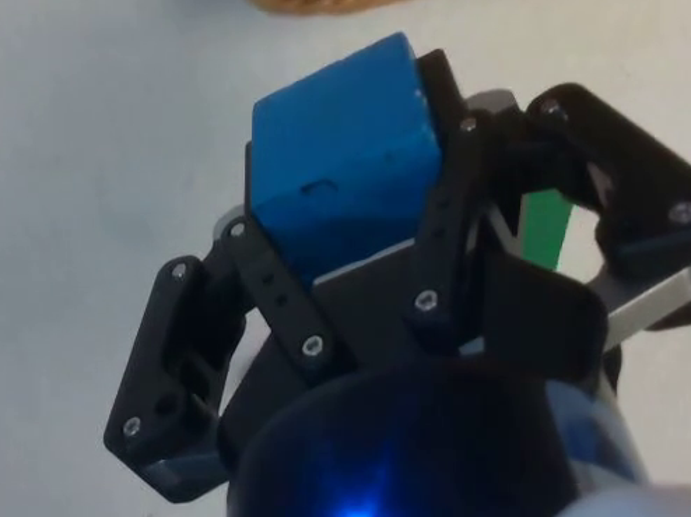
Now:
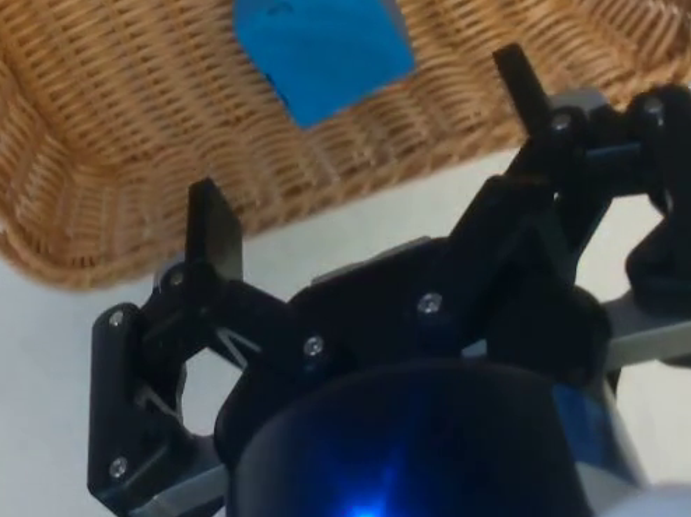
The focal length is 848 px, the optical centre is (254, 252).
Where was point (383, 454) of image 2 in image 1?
on the gripper
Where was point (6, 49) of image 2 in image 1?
out of view
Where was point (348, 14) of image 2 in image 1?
out of view
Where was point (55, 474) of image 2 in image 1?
[79, 281]
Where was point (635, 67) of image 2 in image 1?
out of view
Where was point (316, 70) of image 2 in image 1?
out of view
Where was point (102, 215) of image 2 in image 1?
out of view
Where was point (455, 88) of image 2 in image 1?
out of view
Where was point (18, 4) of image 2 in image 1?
out of view
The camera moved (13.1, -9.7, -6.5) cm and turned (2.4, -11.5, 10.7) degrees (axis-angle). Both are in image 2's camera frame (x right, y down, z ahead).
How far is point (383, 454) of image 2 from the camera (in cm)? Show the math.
Match in image 1: it moves with the camera, so can't triangulate
Depth ≈ 11.4 cm
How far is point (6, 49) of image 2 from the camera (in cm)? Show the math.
Match in image 1: out of view, so can't triangulate
Depth ≈ 36.0 cm
